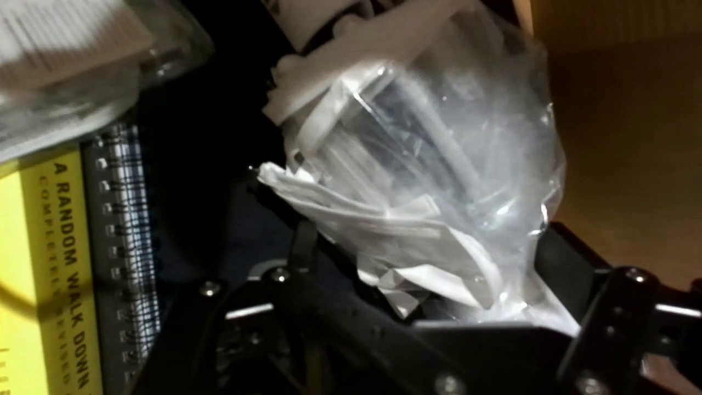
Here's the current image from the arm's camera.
From the camera, how far is pixel 367,77?
a: 87 millimetres
b: 143 millimetres
b
I'd like the distance from the camera to pixel 44,315.
a: 288 millimetres
b: 135 millimetres
b
From this vantage point, how far off is the yellow book near 41,264?
a: 222 millimetres
b: 135 millimetres
b
Let me know the depth of pixel 666,193.
a: 40 millimetres
b: 175 millimetres
c: 83 millimetres
b
